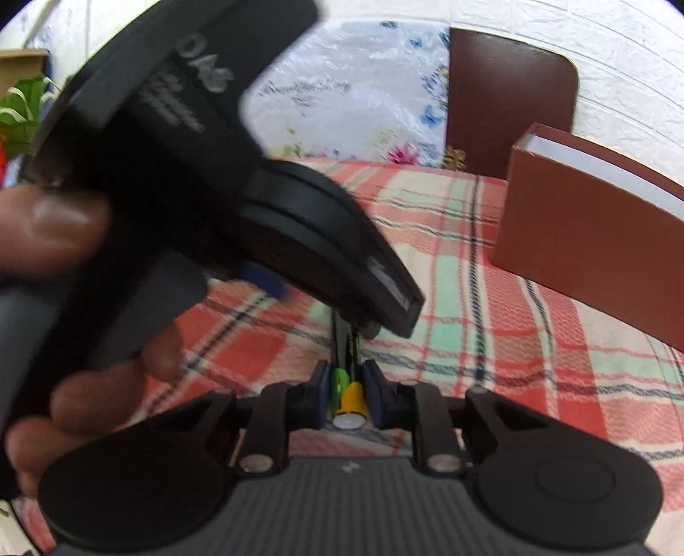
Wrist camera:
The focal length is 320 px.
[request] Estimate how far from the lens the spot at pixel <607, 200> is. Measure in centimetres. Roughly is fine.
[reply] 16 cm.
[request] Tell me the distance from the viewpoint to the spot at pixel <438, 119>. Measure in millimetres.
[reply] 428 mm.
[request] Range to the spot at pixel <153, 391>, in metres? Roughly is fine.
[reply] 0.15 m.
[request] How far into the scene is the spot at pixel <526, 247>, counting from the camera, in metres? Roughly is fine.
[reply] 0.23 m.
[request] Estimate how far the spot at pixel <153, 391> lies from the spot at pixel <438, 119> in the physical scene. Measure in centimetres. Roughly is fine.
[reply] 50 cm.
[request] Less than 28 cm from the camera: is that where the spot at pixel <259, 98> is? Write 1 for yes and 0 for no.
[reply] 0
